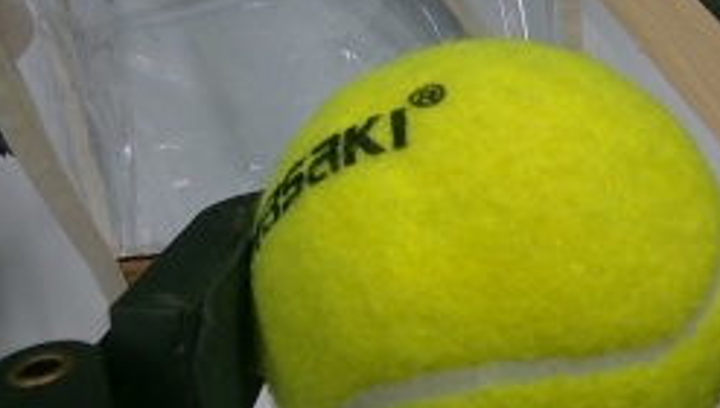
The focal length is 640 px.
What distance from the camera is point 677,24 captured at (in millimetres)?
454

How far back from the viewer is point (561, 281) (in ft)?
0.20

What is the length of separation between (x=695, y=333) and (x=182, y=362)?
0.177ft

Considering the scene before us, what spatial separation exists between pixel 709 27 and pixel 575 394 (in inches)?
19.15

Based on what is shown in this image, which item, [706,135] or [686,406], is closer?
[686,406]

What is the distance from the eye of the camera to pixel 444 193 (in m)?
0.07

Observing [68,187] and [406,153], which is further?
[68,187]

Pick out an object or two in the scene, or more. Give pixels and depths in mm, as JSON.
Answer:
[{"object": "bag", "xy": [173, 36], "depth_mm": 408}, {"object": "ball", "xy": [491, 287], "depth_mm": 61}]

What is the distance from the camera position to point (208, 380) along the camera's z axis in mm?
73

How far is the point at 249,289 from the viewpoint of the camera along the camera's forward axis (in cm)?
8.4

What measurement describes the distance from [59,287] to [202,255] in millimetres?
273

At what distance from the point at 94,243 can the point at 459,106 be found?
0.21 metres

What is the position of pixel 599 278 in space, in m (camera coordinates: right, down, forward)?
(0.024, 0.007, 0.060)

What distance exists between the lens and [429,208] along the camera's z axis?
6.5cm

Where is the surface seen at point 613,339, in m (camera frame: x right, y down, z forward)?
(0.025, 0.013, 0.060)

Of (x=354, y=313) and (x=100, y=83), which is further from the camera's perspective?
(x=100, y=83)

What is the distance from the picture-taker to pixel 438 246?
6.4cm

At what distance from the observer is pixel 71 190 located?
221 millimetres
